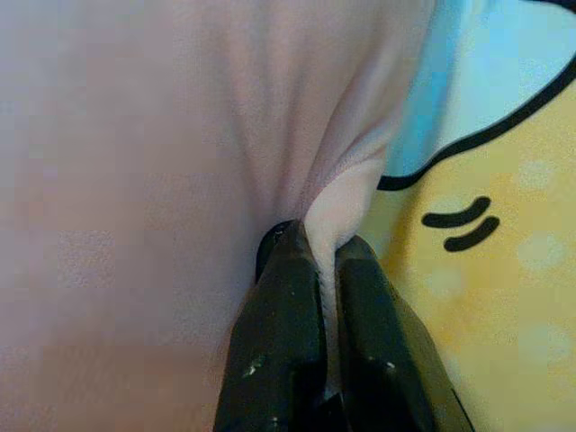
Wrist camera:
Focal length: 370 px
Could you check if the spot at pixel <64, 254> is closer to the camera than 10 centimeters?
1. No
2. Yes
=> 2. Yes
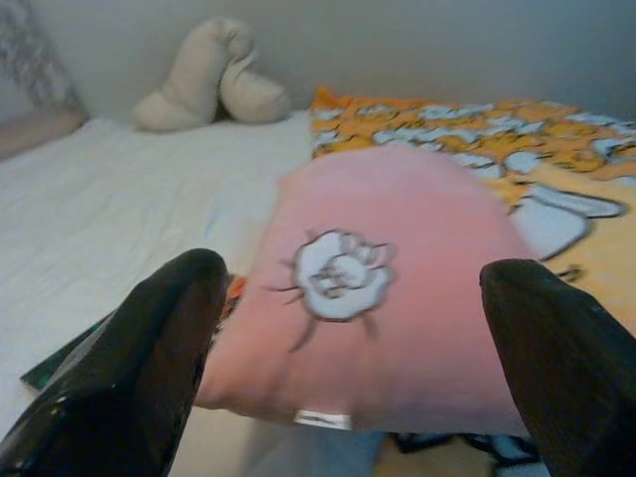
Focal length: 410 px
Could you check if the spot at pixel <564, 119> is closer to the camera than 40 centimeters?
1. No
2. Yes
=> 1. No
